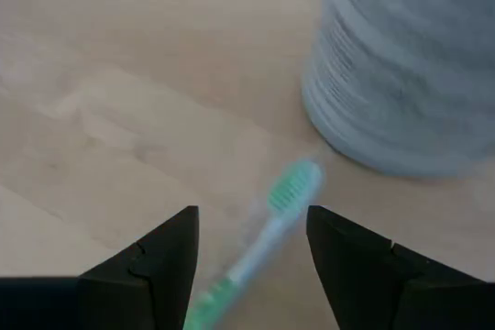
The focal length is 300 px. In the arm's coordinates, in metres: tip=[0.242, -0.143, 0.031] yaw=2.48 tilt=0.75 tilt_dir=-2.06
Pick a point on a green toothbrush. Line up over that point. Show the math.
Green toothbrush: pixel (282, 206)
Where the gripper would land: (258, 235)
Error right in the image ≈ 0.012 m
Error up in the image ≈ 0.013 m
Image right, in the arm's axes = (cos(yaw), sin(yaw)) = (cos(2.48), sin(2.48)) = (-0.789, 0.614)
Image up, in the arm's axes = (-sin(yaw), cos(yaw)) = (-0.614, -0.789)
Move = error right × image right + error up × image up = 0.012 × (-0.789, 0.614) + 0.013 × (-0.614, -0.789) = (-0.017, -0.003) m
New position = tip + move = (0.242, -0.143) + (-0.017, -0.003) = (0.225, -0.146) m
Length of the move = √((-0.017)² + (-0.003)²) = 0.017 m
Lined up before the move (within 0.02 m)? 0.017 < 0.02, so yes
